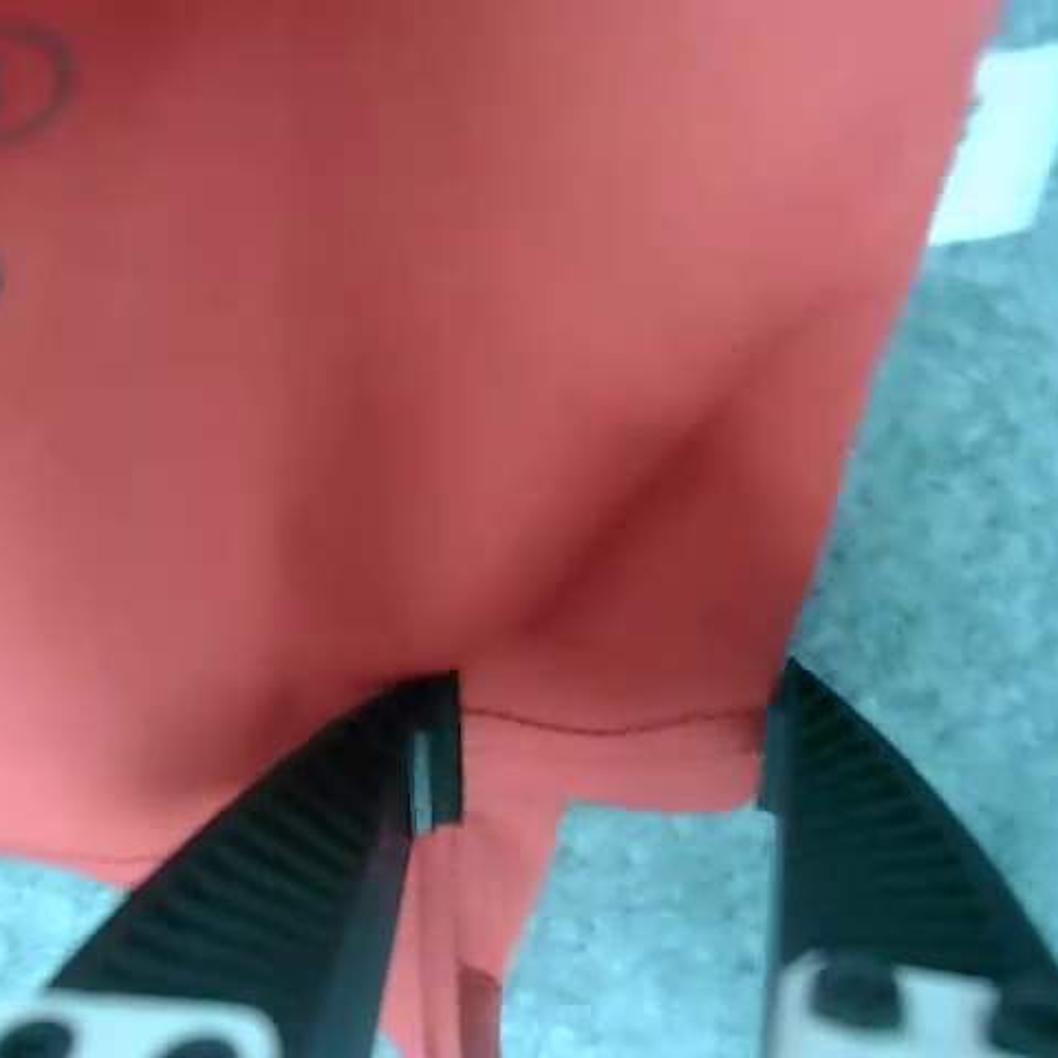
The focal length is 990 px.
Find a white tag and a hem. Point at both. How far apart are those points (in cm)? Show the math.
White tag: pixel (1006, 144), depth: about 10.8 cm
Hem: pixel (642, 765), depth: about 12.5 cm
Gap across the image: about 8.0 cm
Depth gap = 12.5 - 10.8 = 1.7 cm
Total distance = sqrt(gap across the image^2 + depth gap^2) = sqrt(8.0^2 + 1.7^2) = 8.2 cm
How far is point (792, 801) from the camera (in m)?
0.10
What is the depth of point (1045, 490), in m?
0.12
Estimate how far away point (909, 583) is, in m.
0.12
